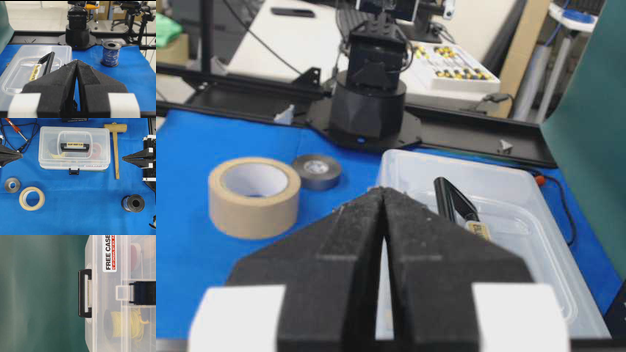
Input: Depth of the point at (313, 311) from the viewer, in inches? Just the number.
Output: 3.0
Input: What distance separates the point at (263, 293) from the camera, in inches? Just the number.
Output: 3.1
Input: Which of the point at (380, 152) and the point at (267, 328) is the camera farther from?
Output: point at (380, 152)
